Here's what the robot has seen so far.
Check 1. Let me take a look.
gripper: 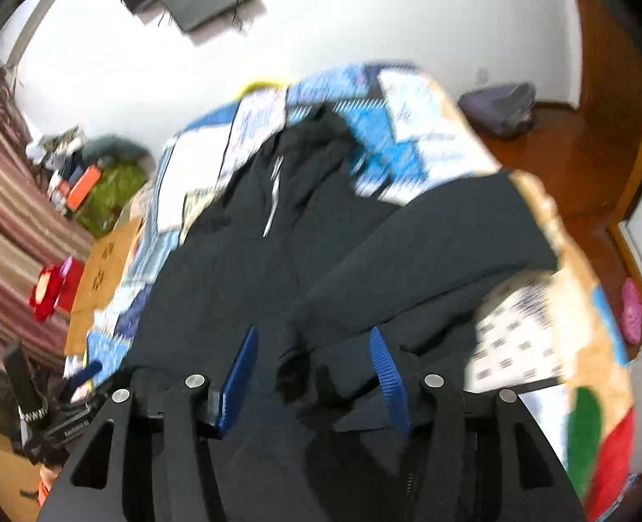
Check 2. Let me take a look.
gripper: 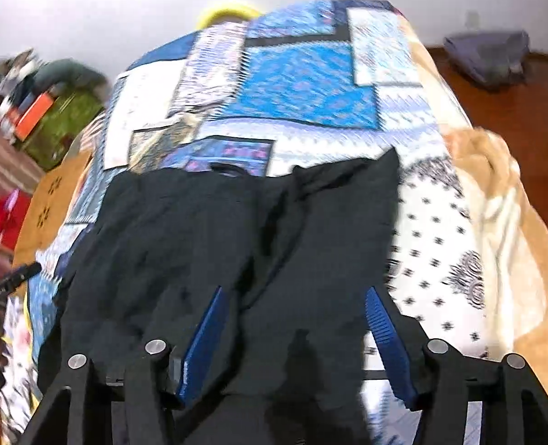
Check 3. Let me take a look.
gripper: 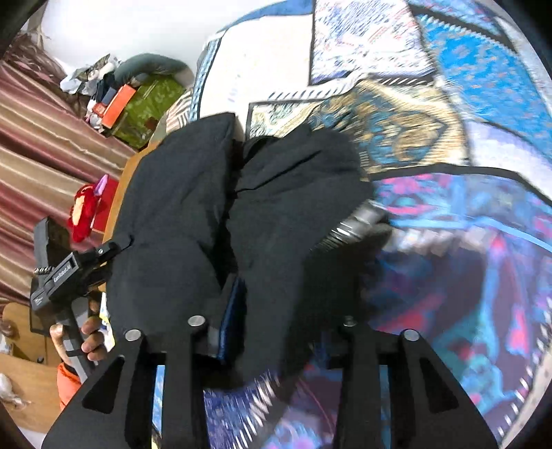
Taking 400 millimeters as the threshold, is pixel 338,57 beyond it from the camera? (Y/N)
N
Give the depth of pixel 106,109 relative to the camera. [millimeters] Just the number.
841
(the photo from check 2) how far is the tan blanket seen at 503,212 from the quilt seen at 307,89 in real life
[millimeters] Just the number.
370
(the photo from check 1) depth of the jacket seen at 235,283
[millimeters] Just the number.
308
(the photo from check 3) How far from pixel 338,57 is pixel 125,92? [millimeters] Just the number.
1294
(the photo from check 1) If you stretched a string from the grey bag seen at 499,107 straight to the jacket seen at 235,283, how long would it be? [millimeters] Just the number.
1367
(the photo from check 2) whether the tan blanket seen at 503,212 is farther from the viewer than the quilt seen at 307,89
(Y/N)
N
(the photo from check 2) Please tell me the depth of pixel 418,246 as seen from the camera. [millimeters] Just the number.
203
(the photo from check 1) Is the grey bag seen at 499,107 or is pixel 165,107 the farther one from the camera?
pixel 165,107
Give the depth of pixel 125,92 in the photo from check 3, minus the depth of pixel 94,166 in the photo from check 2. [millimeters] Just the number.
270
